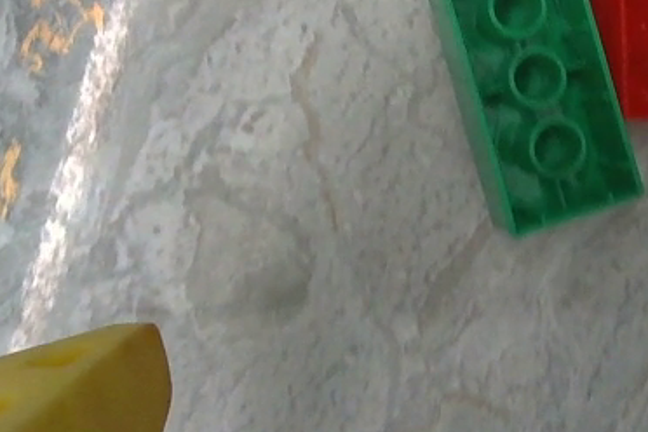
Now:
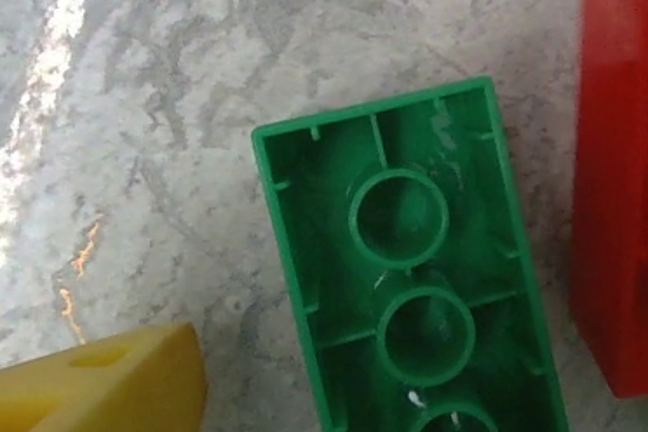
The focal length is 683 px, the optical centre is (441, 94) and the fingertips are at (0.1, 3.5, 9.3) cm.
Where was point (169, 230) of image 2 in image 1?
[360, 46]
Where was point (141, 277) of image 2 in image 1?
[344, 76]
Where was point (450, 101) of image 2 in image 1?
out of view
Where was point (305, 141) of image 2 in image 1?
out of view
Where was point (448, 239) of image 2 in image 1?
[546, 19]
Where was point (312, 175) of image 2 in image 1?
out of view
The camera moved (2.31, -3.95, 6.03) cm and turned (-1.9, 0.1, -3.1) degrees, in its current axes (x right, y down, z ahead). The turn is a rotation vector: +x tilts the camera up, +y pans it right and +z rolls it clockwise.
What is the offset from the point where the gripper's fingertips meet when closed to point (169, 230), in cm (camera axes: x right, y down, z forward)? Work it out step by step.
In image 1: (360, 46)
Lens distortion: small
Corrected for the turn = (360, 46) rotated by (1.9, -0.1, 3.1) degrees = (362, 19)
Disparity in y = 19 − 230 = -211 px
Pixels from centre = 19 − 94 = -75 px
Depth = (focal length × move down − pixels from centre × move ahead) ÷ disparity = (683 × (-3.95) − (-75) × 6.03) ÷ (-211) = (-2697.85 − (-452.25)) ÷ (-211) = -2245.6 ÷ (-211) = 10.6 cm
Right of the camera = (x − centre x) × depth ÷ focal length = (169 − 441) × 10.6 ÷ 683 = -4.2 cm
Down from the camera = (y − centre y) × depth ÷ focal length = (230 − 94) × 10.6 ÷ 683 = 2.1 cm
Offset = (right, down, depth) − fingertips = (-4.2, 2.1, 10.6) − (0.1, 3.5, 9.3) = (-4.3, -1.4, 1.3) cm
Would the fingertips close on that exact spot? no
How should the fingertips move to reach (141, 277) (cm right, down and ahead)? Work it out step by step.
In image 1: (344, 76)
Lens distortion: small
Corrected for the turn = (344, 76) rotated by (1.9, -0.1, 3.1) degrees = (344, 48)
Disparity in y = 48 − 277 = -229 px
Pixels from centre = 48 − 94 = -46 px
Depth = (focal length × move down − pixels from centre × move ahead) ÷ disparity = (683 × (-3.95) − (-46) × 6.03) ÷ (-229) = (-2697.85 − (-277.38)) ÷ (-229) = -2420.47 ÷ (-229) = 10.6 cm
Right of the camera = (x − centre x) × depth ÷ focal length = (141 − 441) × 10.6 ÷ 683 = -4.7 cm
Down from the camera = (y − centre y) × depth ÷ focal length = (277 − 94) × 10.6 ÷ 683 = 2.8 cm
Offset = (right, down, depth) − fingertips = (-4.7, 2.8, 10.6) − (0.1, 3.5, 9.3) = (-4.8, -0.7, 1.3) cm
Would the fingertips close on that exact spot? maybe
